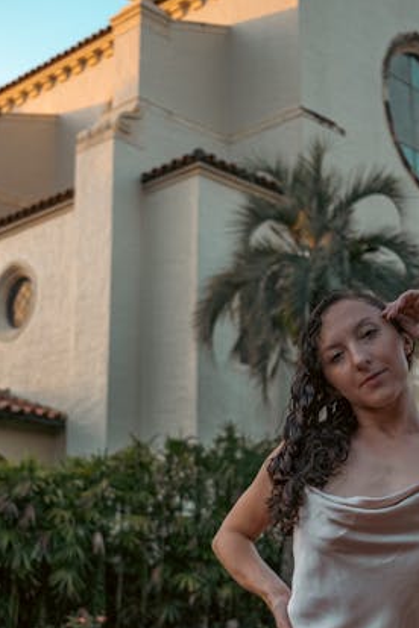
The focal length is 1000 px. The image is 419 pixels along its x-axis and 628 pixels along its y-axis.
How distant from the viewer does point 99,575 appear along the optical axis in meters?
13.2

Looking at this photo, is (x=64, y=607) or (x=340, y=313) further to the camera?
(x=64, y=607)

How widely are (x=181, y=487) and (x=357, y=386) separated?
12.4 m

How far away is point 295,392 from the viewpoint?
2.35 metres

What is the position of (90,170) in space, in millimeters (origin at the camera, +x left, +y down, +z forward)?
(2185, -2628, 18473)

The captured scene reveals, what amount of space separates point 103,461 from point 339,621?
41.2 ft

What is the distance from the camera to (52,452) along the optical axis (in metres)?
17.5

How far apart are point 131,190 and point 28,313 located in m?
3.45

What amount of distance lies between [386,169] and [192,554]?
10.7 meters

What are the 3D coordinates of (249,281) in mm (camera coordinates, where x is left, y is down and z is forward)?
(-568, -460, 14205)

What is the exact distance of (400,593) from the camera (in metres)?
2.01

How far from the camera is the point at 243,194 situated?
1831 centimetres

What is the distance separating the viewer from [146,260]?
18114 millimetres

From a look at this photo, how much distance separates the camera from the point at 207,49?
20927 mm

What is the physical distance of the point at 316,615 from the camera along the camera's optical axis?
2074 millimetres

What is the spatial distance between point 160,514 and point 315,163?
5.60 metres

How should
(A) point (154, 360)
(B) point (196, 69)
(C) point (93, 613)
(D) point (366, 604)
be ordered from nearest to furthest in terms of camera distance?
(D) point (366, 604), (C) point (93, 613), (A) point (154, 360), (B) point (196, 69)

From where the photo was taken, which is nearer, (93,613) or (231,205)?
(93,613)

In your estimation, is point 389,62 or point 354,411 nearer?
point 354,411

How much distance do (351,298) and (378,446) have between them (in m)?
0.34

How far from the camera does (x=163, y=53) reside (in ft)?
65.9

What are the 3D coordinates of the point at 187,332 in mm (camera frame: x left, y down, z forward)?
(371, 321, 16933)

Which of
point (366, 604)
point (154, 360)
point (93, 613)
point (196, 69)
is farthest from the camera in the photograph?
point (196, 69)
